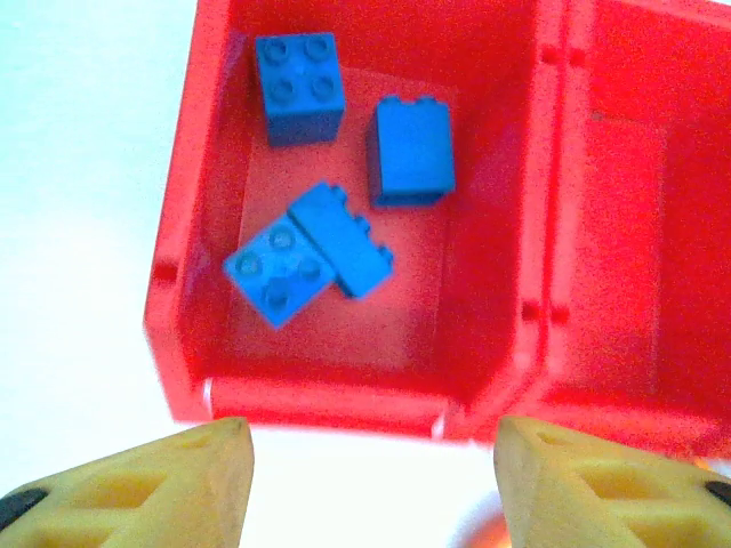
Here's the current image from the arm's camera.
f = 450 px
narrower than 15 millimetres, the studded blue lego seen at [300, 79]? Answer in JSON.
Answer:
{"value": false}
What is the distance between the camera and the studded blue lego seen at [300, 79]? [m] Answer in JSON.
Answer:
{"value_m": 0.178}
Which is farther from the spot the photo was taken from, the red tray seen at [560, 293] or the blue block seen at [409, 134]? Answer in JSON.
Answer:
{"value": "blue block"}
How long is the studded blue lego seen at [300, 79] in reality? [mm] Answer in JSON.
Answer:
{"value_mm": 45}
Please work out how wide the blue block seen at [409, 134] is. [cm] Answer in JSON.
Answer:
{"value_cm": 3.7}
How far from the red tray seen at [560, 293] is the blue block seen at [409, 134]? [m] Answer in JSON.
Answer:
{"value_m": 0.090}
